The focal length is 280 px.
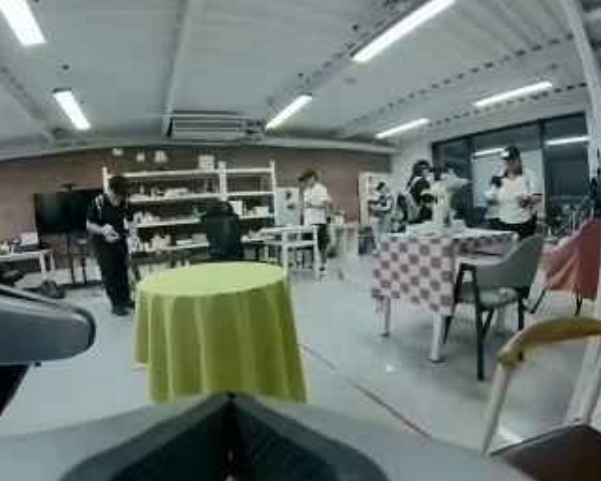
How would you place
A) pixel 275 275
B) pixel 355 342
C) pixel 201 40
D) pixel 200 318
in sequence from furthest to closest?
pixel 201 40 > pixel 355 342 > pixel 275 275 > pixel 200 318

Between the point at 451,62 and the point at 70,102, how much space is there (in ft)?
15.87

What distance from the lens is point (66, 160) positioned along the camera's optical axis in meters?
3.93

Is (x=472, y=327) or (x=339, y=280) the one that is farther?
(x=339, y=280)

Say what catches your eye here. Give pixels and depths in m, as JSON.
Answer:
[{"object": "checkered table", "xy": [446, 262], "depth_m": 1.608}, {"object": "round table", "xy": [220, 324], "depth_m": 0.832}]

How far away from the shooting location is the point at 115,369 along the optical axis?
5.014 ft

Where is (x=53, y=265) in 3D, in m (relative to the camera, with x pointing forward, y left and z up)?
(3.807, 4.332, -0.399)

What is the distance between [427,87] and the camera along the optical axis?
4247mm

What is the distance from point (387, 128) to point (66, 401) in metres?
6.15

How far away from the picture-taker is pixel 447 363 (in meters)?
1.66

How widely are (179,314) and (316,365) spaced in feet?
3.84

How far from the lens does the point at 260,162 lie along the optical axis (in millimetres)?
5330

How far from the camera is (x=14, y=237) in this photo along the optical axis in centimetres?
345.9

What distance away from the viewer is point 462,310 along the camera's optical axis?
2.54 meters

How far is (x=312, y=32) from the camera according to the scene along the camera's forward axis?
9.092 feet

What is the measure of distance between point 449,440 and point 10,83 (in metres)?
4.82

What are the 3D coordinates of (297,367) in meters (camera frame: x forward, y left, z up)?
(1.027, -0.002, -0.481)

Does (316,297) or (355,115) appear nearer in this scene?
(316,297)
